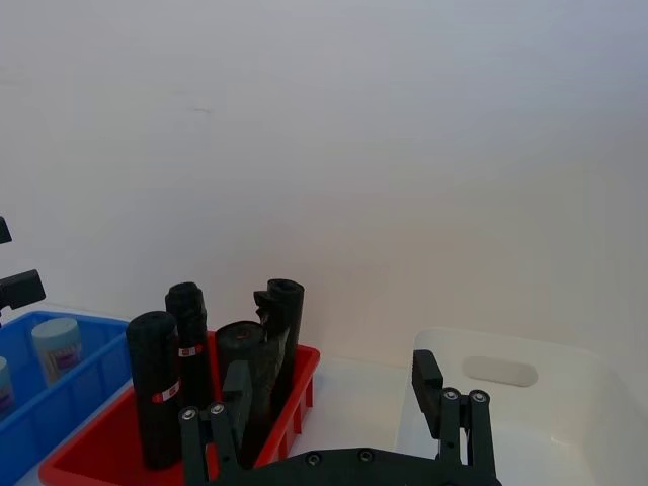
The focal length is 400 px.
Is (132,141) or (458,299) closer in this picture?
(458,299)

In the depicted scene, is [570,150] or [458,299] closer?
[570,150]

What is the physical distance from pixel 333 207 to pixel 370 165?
0.075m

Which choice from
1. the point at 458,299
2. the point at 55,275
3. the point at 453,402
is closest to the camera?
the point at 453,402

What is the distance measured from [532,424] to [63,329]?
582mm

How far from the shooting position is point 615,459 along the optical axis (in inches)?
14.25

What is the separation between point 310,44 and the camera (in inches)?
19.10

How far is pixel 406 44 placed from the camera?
45.5 cm

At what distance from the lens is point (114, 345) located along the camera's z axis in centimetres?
50.5

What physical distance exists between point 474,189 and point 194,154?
15.15 inches

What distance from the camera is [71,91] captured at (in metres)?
0.598

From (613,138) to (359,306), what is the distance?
0.364 metres

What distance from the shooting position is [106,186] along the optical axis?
633 millimetres

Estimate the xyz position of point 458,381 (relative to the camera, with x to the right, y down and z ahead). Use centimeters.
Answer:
(16.0, 16.3, 46.9)

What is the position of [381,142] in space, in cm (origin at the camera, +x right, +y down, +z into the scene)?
(7.3, -12.6, 49.8)

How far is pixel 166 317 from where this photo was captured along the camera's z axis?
376 mm

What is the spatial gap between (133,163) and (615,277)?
0.672 metres

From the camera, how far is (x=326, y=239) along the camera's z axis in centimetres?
55.9

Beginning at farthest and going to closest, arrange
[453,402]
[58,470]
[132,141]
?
1. [132,141]
2. [58,470]
3. [453,402]

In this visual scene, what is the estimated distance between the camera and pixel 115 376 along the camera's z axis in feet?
1.677

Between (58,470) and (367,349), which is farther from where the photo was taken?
(367,349)

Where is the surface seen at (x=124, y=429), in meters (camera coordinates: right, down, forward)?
(-0.203, 0.191, 0.405)

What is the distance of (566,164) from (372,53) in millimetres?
257
